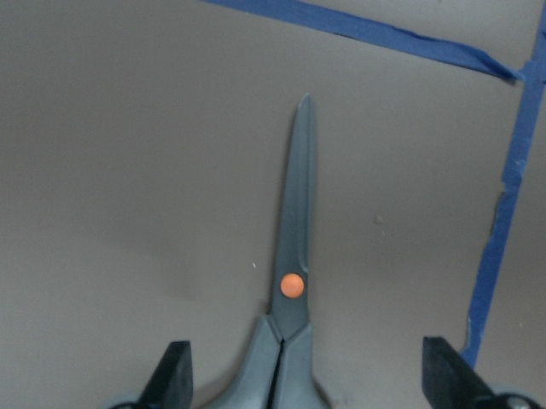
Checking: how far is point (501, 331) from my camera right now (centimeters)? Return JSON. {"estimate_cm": 18.6}
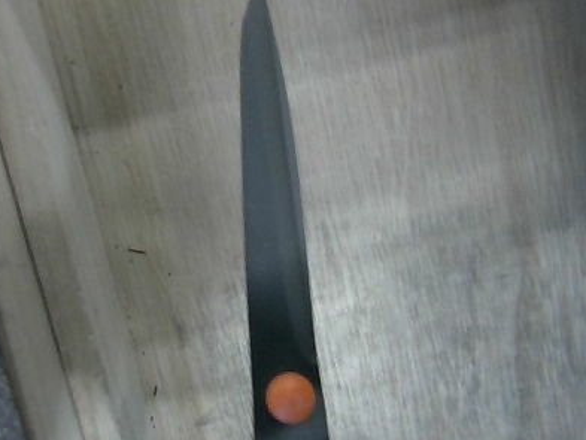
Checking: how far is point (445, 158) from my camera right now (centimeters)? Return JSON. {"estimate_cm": 20.6}
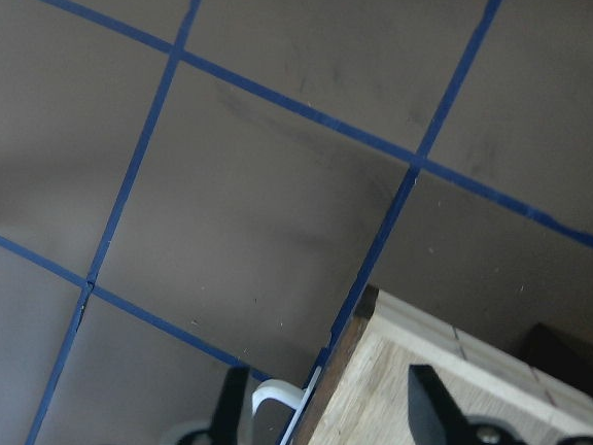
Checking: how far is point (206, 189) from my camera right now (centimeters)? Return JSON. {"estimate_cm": 44.5}
